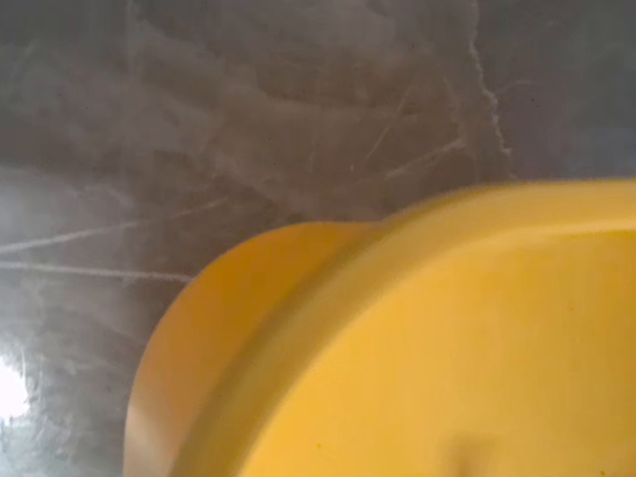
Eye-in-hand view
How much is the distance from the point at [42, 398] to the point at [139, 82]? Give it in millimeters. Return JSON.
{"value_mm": 81}

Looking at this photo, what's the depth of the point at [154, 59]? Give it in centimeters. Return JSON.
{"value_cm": 14}

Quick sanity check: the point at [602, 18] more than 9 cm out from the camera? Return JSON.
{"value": true}

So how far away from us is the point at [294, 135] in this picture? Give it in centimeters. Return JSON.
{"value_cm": 17}

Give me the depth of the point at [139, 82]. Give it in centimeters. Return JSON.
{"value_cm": 14}

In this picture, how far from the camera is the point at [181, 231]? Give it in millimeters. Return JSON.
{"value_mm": 156}

